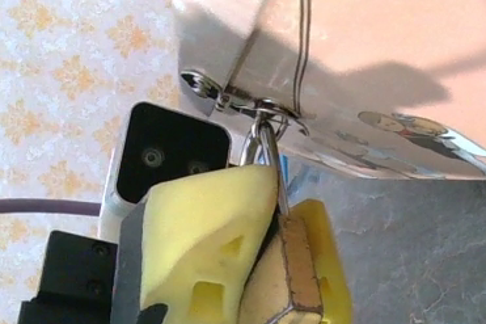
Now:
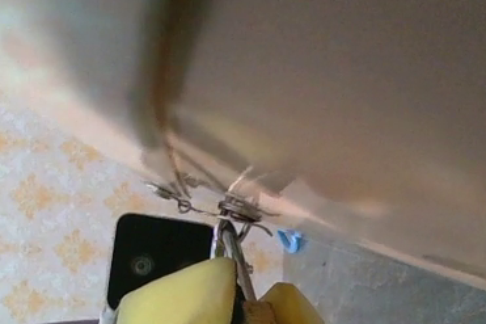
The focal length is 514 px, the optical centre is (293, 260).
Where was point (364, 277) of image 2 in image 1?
[350, 223]
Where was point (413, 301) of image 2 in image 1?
[396, 244]
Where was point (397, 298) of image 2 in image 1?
[381, 242]
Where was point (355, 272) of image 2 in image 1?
[342, 218]
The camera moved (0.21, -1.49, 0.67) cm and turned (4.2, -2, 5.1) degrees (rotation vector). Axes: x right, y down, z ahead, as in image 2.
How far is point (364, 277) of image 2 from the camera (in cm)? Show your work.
Same point in image 1: (350, 223)
Lens distortion: small
With the camera's turn undone = (350, 223) rotated by (-4.2, 2, -5.1) degrees = (366, 255)
Shift in y = 255 − 277 = -22 px
Pixels from centre = 255 − 260 = -5 px
Depth = (focal length × move down − pixels from centre × move ahead) / shift = (514 × (-1.49) − (-5) × 0.67) / (-22) = (-765.86 − (-3.35)) / (-22) = -762.51 / (-22) = 34.7 cm
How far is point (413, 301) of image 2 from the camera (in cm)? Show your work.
Same point in image 1: (396, 244)
Lens distortion: small
With the camera's turn undone = (396, 244) rotated by (-4.2, 2, -5.1) degrees = (415, 272)
Shift in y = 272 − 301 = -29 px
Pixels from centre = 272 − 260 = 12 px
Depth = (focal length × move down − pixels from centre × move ahead) / shift = (514 × (-1.49) − 12 × 0.67) / (-29) = (-765.86 − 8.04) / (-29) = -773.9 / (-29) = 26.7 cm
